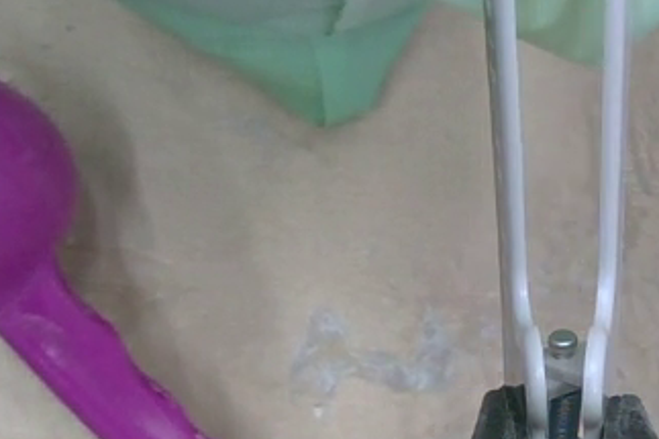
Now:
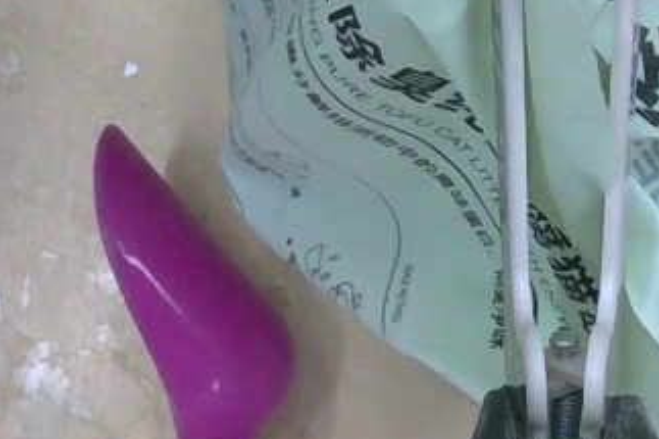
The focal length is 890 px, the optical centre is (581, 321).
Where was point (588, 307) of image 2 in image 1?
moved
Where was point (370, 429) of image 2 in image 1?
[199, 222]
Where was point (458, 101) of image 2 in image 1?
out of view
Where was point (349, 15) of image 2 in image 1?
out of view
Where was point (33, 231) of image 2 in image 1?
out of view
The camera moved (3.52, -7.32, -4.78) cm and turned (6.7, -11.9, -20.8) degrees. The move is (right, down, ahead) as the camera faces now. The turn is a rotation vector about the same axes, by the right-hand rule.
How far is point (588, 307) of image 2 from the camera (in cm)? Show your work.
In image 1: it moved, so can't triangulate
Estimated depth ≈ 14.1 cm
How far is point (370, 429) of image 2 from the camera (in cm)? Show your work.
In image 1: (199, 222)
Lens distortion: small
With the camera's turn undone = (199, 222) rotated by (-6.7, 11.9, 20.8) degrees = (439, 239)
Disparity in y = 239 − 429 = -190 px
Pixels from centre = 239 − 321 = -82 px
Depth = (focal length × move down − pixels from centre × move ahead) / disparity = (890 × (-7.32) − (-82) × (-4.78)) / (-190) = (-6514.8 − 391.96) / (-190) = -6906.76 / (-190) = 36.4 cm
